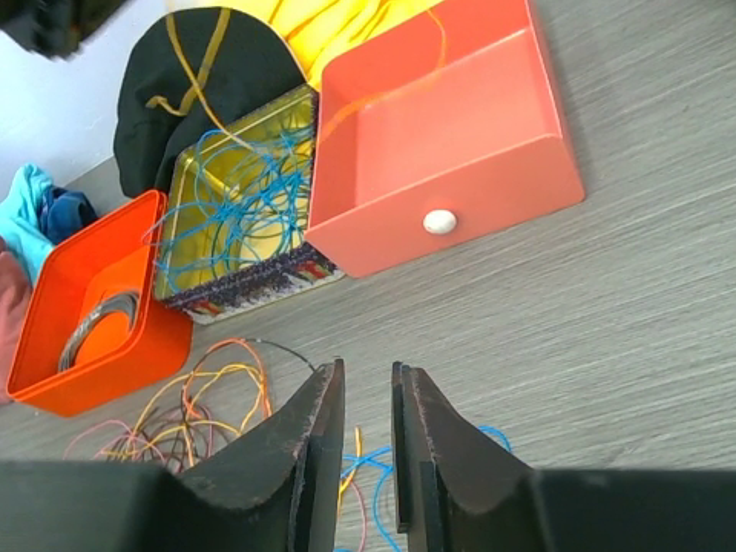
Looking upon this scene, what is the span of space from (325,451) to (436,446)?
0.022 metres

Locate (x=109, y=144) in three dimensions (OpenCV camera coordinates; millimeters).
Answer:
(-353, -178, 835)

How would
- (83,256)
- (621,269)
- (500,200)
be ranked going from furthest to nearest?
(83,256), (500,200), (621,269)

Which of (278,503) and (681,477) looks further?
(278,503)

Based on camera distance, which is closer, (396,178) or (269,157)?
(396,178)

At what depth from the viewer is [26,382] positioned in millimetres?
585

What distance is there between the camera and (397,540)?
1.130 ft

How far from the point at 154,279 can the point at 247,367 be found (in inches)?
4.74

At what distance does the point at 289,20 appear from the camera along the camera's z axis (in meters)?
0.607

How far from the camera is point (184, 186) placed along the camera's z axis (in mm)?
584

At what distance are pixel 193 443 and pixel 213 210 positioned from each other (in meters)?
0.232

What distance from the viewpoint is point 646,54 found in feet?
1.400

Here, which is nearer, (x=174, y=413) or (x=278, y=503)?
(x=278, y=503)

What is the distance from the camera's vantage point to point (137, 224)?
638 millimetres

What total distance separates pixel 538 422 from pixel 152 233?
0.386 meters

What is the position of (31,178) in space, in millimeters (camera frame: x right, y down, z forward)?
(-431, -124, 780)

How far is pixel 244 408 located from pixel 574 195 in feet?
0.946

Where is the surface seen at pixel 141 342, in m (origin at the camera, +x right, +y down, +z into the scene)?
(-0.189, 0.056, 0.501)

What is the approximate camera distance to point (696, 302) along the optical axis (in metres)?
0.321

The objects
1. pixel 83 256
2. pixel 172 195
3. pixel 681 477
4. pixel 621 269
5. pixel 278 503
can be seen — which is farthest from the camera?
pixel 83 256

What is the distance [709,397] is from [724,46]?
0.241 m

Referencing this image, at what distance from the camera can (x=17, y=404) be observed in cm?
65.6

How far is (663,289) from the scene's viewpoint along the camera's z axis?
0.335 metres
